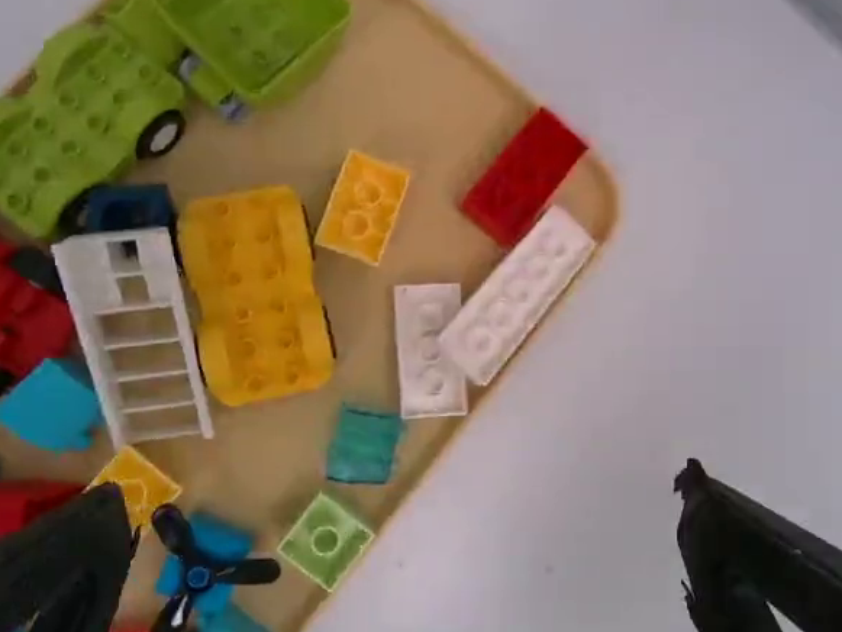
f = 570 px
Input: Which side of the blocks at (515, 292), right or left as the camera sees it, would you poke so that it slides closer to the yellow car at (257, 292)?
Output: right
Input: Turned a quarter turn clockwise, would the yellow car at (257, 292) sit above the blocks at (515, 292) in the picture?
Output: yes
